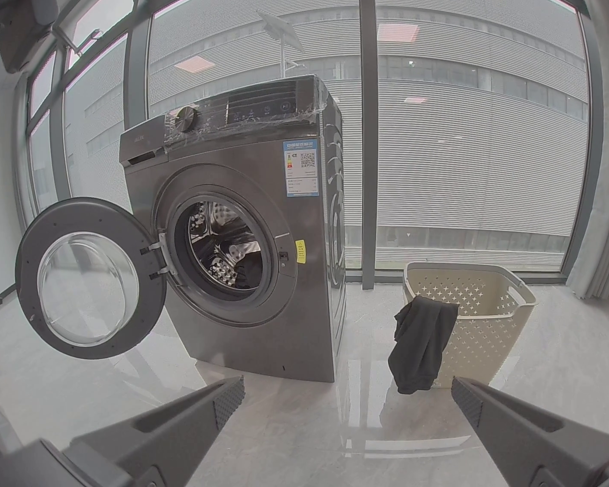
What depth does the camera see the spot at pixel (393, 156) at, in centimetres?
107.9
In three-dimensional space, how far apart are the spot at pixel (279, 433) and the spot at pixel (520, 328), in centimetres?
75.0
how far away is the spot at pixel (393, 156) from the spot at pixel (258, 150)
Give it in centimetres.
88.4
